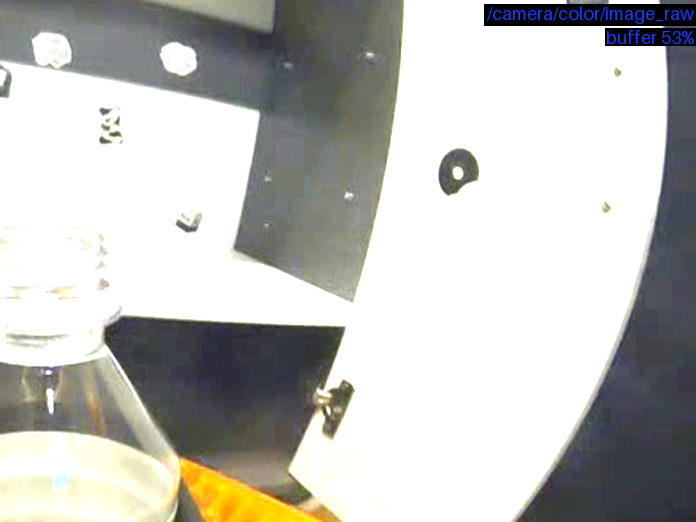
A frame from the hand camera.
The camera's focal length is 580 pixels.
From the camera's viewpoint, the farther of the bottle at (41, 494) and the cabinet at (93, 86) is the cabinet.
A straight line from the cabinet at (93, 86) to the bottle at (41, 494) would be 58.9 cm long.
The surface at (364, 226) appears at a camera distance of 53.3 cm.
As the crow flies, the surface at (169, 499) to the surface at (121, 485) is 1.6 cm.
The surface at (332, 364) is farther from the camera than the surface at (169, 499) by 40.4 cm.
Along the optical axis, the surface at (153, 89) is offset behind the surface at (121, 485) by 50.5 cm.
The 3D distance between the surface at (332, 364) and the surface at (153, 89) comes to 40.1 cm.
